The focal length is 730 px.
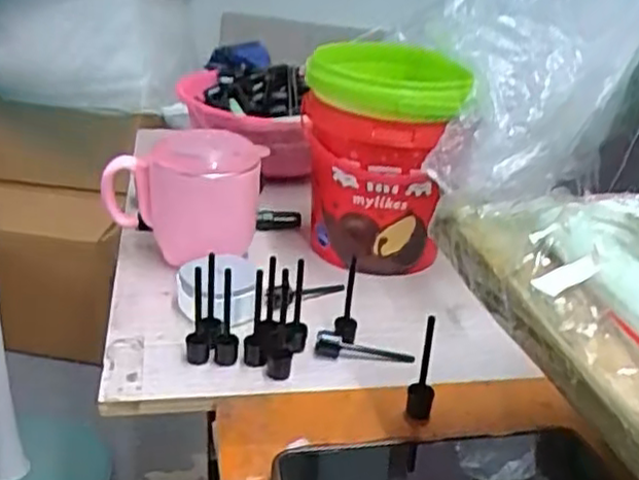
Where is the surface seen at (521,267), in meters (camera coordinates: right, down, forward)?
(0.082, 0.011, 0.291)

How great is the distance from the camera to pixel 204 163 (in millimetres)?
497

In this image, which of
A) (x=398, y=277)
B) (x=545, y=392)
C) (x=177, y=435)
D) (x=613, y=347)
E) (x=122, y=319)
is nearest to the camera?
(x=613, y=347)

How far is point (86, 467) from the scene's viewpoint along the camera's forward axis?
152.3 cm

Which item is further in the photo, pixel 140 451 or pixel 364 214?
pixel 140 451

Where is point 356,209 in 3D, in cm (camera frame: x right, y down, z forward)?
(2.8, -2.3, 54.2)

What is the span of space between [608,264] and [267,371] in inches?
8.95

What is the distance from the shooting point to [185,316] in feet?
1.609

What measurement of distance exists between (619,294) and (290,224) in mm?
390

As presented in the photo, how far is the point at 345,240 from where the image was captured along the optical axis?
0.549m

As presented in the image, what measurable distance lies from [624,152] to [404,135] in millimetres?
143

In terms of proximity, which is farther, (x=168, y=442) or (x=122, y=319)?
(x=168, y=442)

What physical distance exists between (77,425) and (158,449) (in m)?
0.189

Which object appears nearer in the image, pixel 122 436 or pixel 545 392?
pixel 545 392

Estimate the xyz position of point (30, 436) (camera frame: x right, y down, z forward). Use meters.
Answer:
(-0.607, 0.412, 1.558)

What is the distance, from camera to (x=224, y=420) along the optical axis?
1.304 ft

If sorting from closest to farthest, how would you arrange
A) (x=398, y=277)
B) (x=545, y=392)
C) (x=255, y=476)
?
(x=255, y=476) → (x=545, y=392) → (x=398, y=277)

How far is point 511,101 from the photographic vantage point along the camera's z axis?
494 millimetres

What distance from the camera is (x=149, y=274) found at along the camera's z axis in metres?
0.548

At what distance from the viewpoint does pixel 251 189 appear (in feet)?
1.781

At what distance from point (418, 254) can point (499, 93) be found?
144 millimetres

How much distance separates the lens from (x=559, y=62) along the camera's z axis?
1.633 ft

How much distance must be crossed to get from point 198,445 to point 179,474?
0.136m
